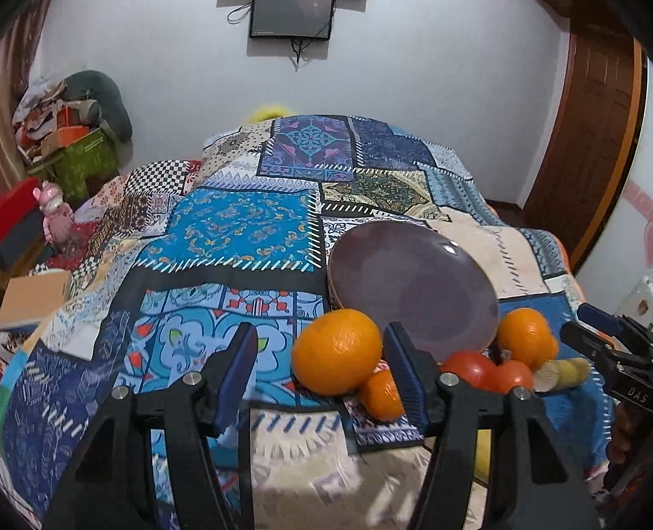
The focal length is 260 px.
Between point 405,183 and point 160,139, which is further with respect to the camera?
point 160,139

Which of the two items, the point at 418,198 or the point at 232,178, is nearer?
the point at 232,178

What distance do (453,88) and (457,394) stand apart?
177.9 centimetres

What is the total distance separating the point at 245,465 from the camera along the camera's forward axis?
11.5 centimetres

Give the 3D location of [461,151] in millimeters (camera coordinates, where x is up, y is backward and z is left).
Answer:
(788, -1536, -950)

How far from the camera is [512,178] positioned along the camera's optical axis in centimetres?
173.2

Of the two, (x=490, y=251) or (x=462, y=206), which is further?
(x=462, y=206)

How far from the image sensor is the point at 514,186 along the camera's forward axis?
1.80 meters

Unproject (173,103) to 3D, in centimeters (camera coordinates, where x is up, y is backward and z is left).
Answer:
(87.6, -104.2, 82.9)

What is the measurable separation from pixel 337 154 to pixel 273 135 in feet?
0.55

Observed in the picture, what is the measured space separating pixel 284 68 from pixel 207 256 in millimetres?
1282

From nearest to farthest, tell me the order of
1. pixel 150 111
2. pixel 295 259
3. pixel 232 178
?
pixel 295 259
pixel 232 178
pixel 150 111

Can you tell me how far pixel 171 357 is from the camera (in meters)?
0.17

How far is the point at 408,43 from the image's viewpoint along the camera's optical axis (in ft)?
3.31

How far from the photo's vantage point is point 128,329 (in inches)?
7.44

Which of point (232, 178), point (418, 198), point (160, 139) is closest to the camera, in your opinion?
point (232, 178)

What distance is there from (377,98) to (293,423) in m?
1.55

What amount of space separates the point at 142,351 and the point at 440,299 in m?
0.30

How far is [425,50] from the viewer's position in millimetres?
1037

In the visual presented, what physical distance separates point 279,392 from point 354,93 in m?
1.48

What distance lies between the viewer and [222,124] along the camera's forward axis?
120.5 centimetres

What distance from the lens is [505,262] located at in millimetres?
318

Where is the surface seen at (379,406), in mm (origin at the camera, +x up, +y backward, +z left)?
(-90, -147, -34)
